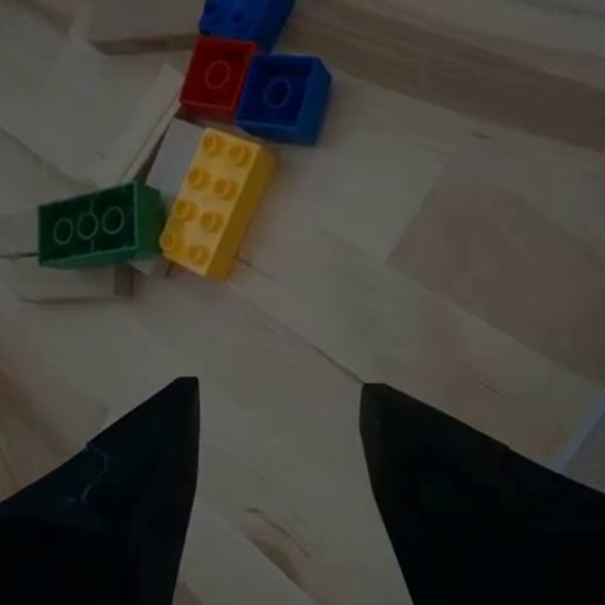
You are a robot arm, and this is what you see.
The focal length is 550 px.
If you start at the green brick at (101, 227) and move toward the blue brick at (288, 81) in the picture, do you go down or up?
up

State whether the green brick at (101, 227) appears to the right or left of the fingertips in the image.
left

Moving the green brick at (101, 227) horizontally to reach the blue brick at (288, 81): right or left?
right

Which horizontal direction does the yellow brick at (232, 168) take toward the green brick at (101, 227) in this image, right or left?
left

